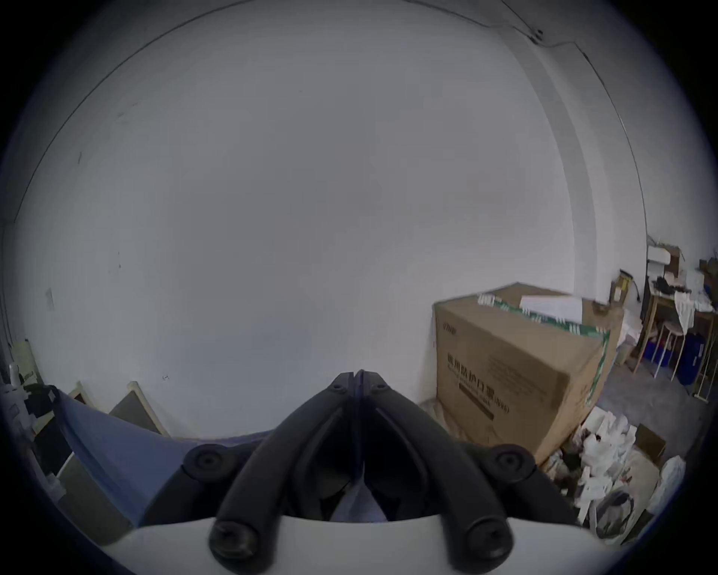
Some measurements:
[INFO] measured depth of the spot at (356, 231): 28.7 inches
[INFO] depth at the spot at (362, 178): 27.5 inches
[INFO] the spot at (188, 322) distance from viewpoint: 25.6 inches
